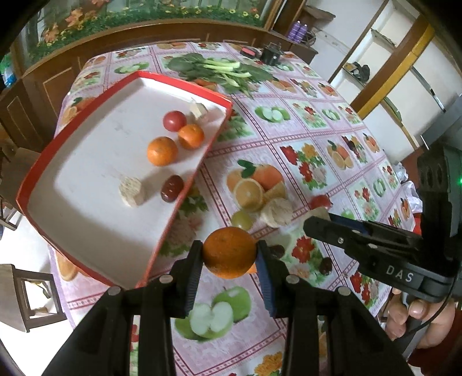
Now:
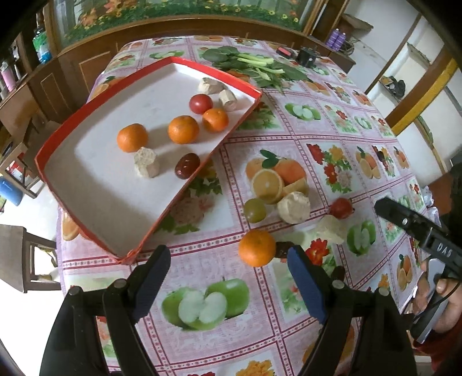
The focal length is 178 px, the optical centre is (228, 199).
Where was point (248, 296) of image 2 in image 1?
[249, 299]
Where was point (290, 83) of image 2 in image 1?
[257, 85]
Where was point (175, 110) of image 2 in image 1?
[149, 129]
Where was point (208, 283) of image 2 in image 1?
[212, 295]
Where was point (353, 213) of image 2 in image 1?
[332, 206]
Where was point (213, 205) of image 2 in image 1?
[202, 223]
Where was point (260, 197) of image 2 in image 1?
[243, 207]
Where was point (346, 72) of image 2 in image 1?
[309, 63]
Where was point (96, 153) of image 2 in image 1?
[77, 186]
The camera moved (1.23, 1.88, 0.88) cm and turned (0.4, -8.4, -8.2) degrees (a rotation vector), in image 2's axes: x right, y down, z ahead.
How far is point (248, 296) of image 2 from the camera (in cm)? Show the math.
Match in image 1: (249, 299)
Lens distortion: too large to triangulate
Depth ~ 15.9 cm
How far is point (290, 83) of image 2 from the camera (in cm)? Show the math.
Match in image 1: (257, 85)
Lens distortion: too large to triangulate
Depth ~ 32.8 cm
